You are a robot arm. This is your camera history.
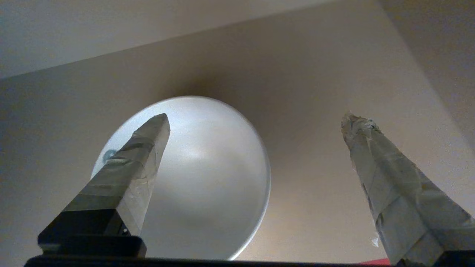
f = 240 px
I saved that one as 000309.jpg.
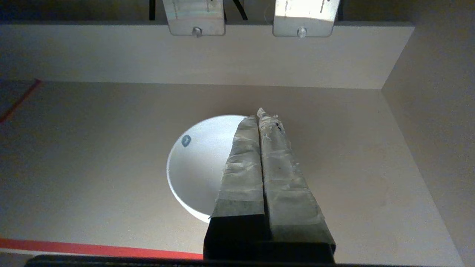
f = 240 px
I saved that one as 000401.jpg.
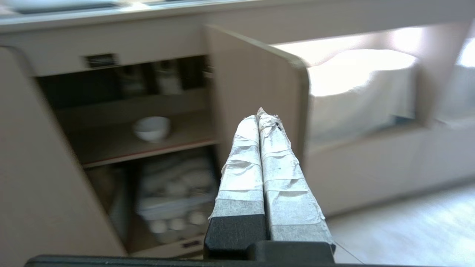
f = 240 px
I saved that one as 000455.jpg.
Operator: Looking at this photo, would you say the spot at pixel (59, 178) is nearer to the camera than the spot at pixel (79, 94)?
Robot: yes
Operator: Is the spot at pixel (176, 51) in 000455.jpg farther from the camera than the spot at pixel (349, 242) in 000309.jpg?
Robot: yes
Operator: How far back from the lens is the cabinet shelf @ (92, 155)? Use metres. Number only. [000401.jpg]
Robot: 0.317
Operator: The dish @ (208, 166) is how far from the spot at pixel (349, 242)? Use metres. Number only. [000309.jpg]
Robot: 0.120
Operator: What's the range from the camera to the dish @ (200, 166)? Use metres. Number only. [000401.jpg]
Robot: 0.259
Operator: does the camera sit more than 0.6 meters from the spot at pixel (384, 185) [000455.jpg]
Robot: yes
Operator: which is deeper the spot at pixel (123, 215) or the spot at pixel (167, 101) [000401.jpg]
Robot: spot at pixel (167, 101)
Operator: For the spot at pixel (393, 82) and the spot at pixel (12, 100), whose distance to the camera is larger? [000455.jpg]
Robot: spot at pixel (393, 82)
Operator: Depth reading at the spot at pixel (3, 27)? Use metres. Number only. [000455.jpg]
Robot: 0.451
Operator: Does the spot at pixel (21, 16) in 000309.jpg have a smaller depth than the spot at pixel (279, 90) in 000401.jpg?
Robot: yes
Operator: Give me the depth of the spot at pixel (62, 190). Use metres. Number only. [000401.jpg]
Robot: 0.284
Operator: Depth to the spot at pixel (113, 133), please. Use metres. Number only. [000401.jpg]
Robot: 0.341
